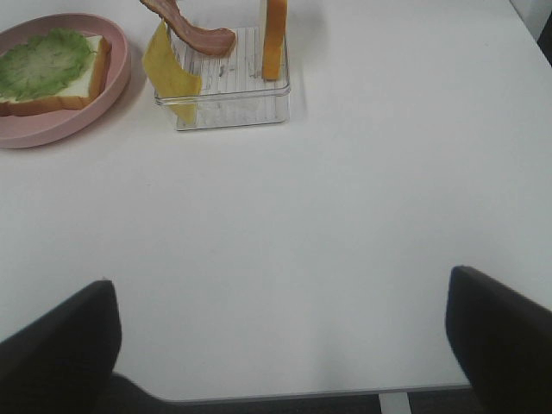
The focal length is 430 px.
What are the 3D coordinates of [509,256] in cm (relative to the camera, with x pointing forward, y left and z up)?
(34.2, -18.4, -5.1)

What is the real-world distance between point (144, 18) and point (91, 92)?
165 millimetres

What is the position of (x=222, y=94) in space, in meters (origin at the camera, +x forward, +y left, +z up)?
(0.406, 0.050, 0.091)

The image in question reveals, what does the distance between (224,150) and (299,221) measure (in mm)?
112

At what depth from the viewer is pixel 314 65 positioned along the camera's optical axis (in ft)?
1.61

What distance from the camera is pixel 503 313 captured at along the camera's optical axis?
94mm

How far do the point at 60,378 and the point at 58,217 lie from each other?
0.34 meters

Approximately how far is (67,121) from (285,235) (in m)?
0.25

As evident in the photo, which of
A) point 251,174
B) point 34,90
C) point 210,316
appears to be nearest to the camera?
point 210,316

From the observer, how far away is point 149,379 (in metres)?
0.31

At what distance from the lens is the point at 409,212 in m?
0.37

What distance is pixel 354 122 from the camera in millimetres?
437

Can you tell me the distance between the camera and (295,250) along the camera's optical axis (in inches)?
14.14

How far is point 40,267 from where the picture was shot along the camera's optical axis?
369 mm

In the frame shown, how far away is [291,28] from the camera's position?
0.54 metres

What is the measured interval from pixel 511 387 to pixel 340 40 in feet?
1.56

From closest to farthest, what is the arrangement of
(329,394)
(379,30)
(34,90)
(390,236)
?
(329,394) < (390,236) < (34,90) < (379,30)

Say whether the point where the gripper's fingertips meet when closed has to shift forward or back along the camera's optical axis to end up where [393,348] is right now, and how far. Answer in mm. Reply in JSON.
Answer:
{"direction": "forward", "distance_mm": 189}

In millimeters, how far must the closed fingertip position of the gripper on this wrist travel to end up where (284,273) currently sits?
230

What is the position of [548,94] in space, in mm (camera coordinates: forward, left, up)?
(439, -275, 98)

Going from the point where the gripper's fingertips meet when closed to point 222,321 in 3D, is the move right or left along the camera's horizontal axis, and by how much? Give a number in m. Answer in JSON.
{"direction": "left", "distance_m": 0.040}

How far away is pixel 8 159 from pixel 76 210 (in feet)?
0.36

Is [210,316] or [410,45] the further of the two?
[410,45]

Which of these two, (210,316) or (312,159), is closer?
(210,316)

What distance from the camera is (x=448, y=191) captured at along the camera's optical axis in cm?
38.1

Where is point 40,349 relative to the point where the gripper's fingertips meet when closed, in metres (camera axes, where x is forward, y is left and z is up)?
(-0.037, 0.045, 0.001)

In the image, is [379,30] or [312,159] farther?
[379,30]
